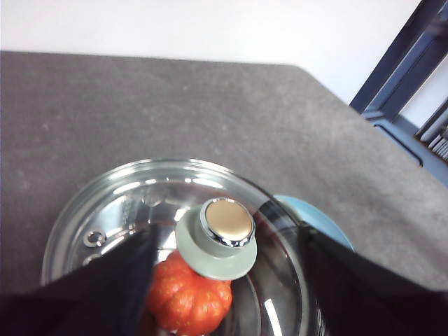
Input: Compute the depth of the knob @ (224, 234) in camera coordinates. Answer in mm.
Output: The knob @ (224, 234) sits about 229 mm away.
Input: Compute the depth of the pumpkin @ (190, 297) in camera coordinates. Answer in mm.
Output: The pumpkin @ (190, 297) sits about 277 mm away.
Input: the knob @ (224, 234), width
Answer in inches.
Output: That'd be about 2.3 in.
